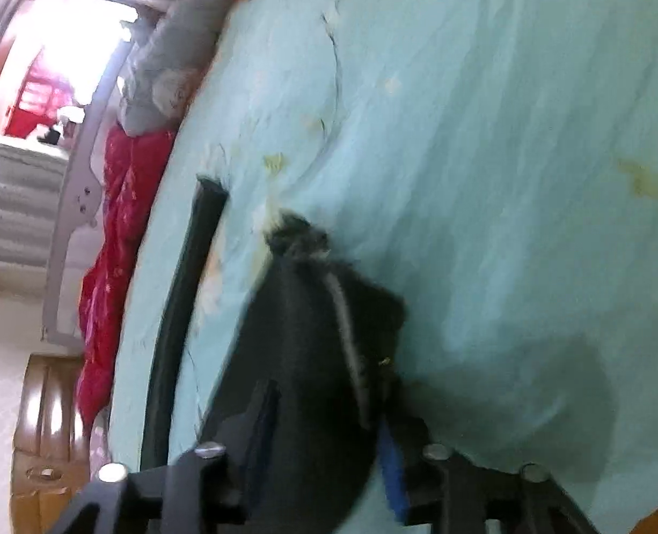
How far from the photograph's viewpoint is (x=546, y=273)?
75 mm

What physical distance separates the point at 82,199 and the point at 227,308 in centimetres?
168.9

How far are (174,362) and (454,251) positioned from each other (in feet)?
1.024

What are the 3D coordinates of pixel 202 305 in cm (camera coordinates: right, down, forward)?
(-11.4, 3.3, 28.1)

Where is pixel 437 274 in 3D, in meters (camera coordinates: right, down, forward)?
(0.035, 0.002, 0.103)

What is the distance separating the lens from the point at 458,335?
0.094m

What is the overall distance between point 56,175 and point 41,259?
0.654m

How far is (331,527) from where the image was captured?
0.358 ft

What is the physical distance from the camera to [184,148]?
0.645 m

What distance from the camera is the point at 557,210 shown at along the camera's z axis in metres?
0.074

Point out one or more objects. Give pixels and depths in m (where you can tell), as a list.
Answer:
- pants (314, 358)
- bedsheet (512, 139): 0.085 m
- red quilt (116, 273): 0.892 m

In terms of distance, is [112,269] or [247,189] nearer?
[247,189]

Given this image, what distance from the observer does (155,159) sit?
31.91 inches

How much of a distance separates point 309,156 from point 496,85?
114 millimetres

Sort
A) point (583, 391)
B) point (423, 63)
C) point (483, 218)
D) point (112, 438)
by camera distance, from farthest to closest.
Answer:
point (112, 438) > point (423, 63) > point (483, 218) > point (583, 391)

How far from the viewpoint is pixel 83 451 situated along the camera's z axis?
1.096 metres

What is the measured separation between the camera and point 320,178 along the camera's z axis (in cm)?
16.7

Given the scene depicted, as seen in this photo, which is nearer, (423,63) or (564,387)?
(564,387)
